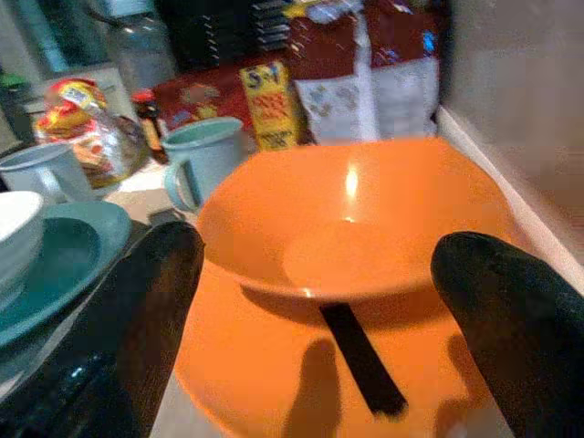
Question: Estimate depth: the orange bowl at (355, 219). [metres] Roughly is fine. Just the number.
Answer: 0.28

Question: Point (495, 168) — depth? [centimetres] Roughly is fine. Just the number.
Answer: 27

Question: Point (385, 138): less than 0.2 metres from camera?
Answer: No.

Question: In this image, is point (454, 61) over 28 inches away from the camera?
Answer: No.

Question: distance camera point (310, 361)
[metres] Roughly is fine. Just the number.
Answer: 0.19

